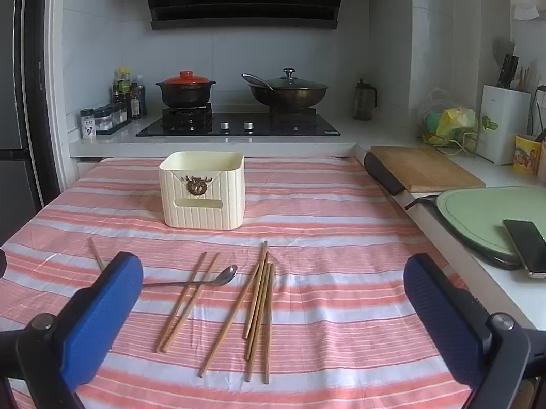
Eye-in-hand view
Query: If you read the photo like a line of Hebrew text, does the phone come before or after the middle?
A. after
B. before
Result: B. before
Query: Where would you grab the phone, its left or right side, to pull it out toward the nearest side edge of the image?
A. left
B. right
Result: B. right
